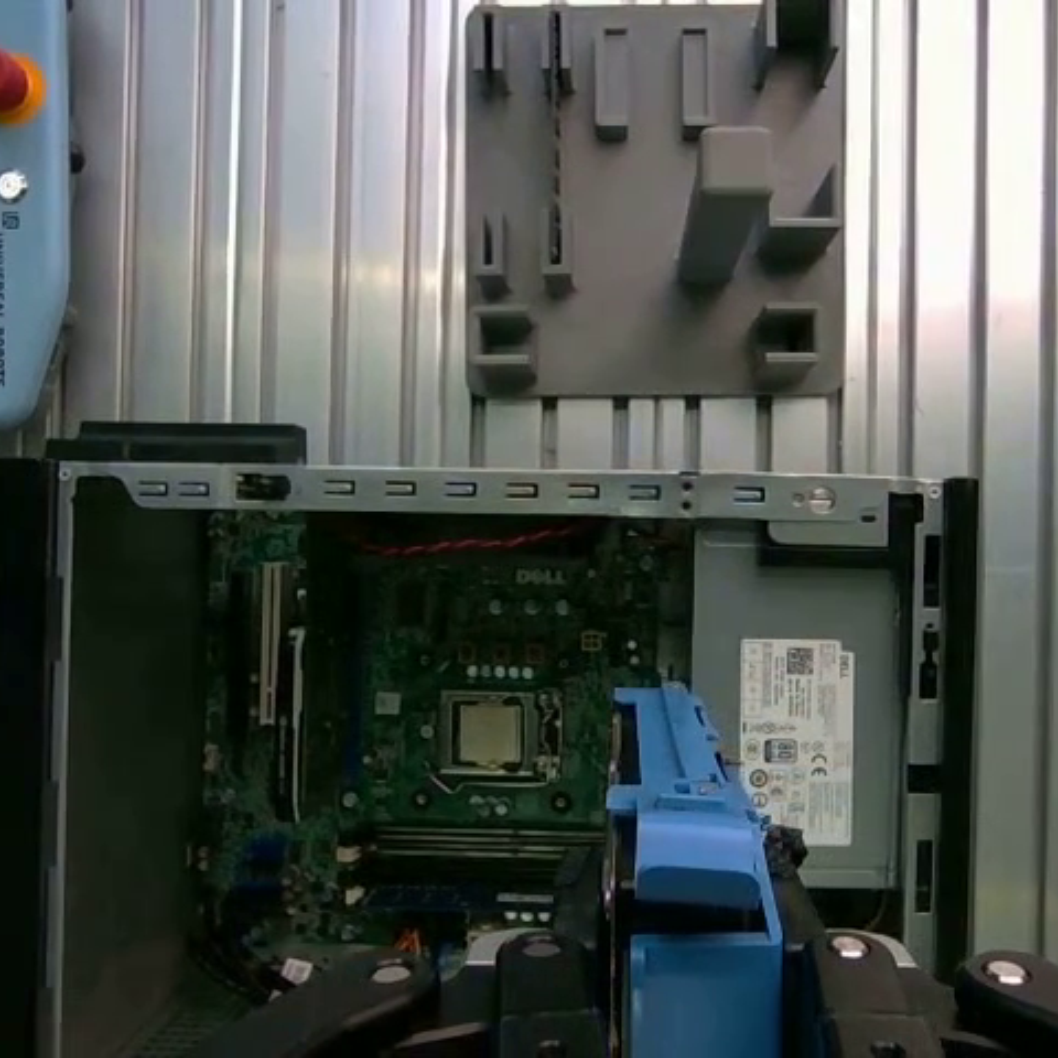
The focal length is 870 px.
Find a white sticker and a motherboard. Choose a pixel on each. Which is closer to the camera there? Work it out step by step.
White sticker: at (796, 682), depth ≈ 32.7 cm
Motherboard: at (415, 673), depth ≈ 46.8 cm
Compare the depths: 32.7 < 46.8
Answer: white sticker
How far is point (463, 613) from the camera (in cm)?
46.8
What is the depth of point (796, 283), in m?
0.48
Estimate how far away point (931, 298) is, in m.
0.49
